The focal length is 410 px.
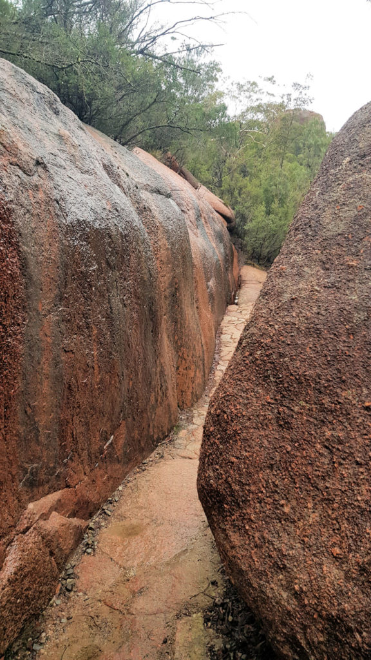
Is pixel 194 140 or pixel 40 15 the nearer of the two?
pixel 40 15

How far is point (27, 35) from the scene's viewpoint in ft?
12.8

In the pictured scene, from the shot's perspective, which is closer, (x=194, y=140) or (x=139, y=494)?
(x=139, y=494)

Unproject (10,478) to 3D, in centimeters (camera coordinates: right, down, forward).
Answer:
(-73, 62, 170)

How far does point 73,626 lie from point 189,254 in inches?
129

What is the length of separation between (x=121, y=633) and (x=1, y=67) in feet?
10.1

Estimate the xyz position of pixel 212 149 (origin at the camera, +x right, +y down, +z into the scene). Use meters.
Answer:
(0.55, -3.65, 8.18)

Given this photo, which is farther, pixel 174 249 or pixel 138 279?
pixel 174 249

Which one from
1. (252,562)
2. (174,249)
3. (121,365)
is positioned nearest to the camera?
(252,562)

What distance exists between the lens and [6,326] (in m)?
1.65

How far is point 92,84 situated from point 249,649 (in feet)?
15.0

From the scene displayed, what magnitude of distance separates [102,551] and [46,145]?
89.4 inches

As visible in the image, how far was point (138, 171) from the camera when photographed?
12.9 ft

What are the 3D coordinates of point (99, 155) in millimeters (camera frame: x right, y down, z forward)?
(-644, -1304, 3033)

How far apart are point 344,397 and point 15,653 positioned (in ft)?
5.41

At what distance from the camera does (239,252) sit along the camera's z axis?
9773 millimetres

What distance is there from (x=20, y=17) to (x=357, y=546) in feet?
17.2

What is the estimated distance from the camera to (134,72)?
4.51 meters

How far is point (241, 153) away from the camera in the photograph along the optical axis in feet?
33.2

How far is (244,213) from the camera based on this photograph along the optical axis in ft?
31.5

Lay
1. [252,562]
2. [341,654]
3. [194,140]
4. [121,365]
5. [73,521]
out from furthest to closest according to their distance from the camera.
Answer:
[194,140], [121,365], [73,521], [252,562], [341,654]

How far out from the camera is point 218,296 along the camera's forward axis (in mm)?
6023

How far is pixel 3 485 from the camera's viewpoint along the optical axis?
65.1 inches
